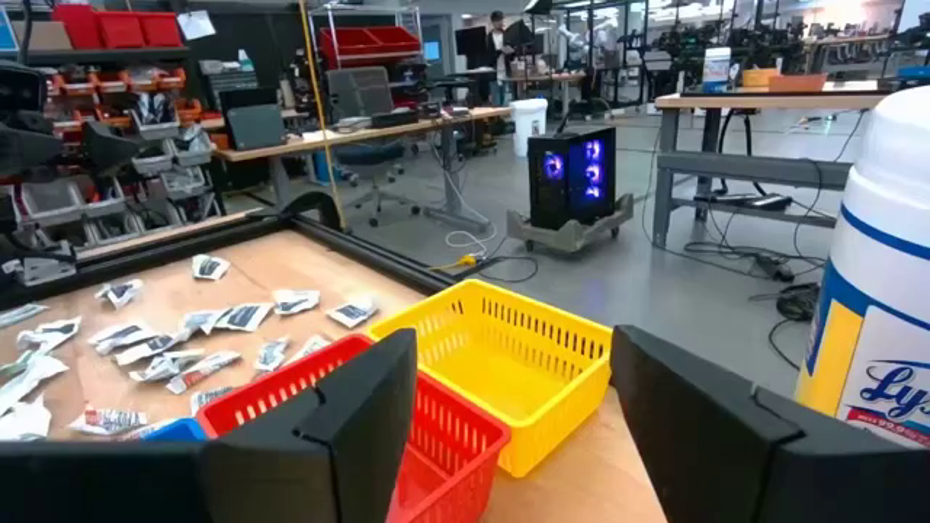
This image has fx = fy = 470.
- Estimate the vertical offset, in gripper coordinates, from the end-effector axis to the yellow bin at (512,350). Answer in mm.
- Go 140 millimetres down.
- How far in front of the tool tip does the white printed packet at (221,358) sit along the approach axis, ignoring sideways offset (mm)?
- 265 millimetres along the approach axis.
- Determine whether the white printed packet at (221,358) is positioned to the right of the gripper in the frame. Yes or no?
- no
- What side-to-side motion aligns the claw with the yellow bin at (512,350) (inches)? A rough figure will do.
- 1 inch right, approximately.
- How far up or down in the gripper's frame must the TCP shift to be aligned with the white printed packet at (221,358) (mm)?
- Move the gripper 169 millimetres down.
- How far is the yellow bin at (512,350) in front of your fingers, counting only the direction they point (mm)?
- Something like 232 millimetres.
